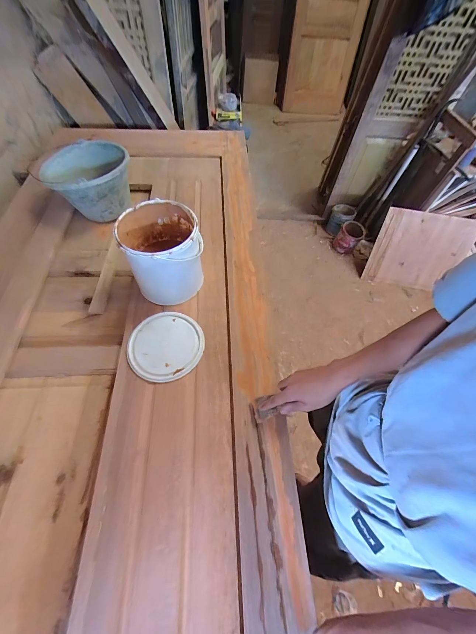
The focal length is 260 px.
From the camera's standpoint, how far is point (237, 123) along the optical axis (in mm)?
1439

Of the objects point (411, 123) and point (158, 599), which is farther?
point (411, 123)

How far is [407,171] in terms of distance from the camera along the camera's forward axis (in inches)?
74.01

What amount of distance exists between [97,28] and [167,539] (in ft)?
6.171

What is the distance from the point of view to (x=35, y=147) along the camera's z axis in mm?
1261

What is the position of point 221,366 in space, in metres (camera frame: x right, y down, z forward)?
(-0.037, 0.114, 0.585)

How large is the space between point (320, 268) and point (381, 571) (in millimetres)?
1941

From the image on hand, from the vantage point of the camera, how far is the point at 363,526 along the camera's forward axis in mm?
390

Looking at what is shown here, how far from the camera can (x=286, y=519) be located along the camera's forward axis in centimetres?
44.7

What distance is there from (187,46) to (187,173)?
128.5 centimetres

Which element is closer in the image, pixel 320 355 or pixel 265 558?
pixel 265 558

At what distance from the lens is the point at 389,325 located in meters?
1.755

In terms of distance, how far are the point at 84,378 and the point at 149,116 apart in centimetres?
153.5

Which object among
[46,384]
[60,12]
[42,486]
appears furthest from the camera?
[60,12]

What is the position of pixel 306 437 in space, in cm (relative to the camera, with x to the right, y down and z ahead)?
(35.3, 62.4, 132.9)

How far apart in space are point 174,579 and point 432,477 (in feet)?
1.366

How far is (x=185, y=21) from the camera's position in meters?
1.512

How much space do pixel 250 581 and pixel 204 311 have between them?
500 mm

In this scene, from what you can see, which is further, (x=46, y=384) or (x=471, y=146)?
(x=471, y=146)

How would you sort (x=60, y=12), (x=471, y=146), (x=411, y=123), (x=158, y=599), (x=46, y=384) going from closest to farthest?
1. (x=158, y=599)
2. (x=46, y=384)
3. (x=60, y=12)
4. (x=471, y=146)
5. (x=411, y=123)

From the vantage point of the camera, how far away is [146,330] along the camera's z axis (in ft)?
2.033

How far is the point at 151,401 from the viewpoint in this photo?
0.543m

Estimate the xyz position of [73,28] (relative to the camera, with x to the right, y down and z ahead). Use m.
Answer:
(-0.759, -1.332, 1.184)
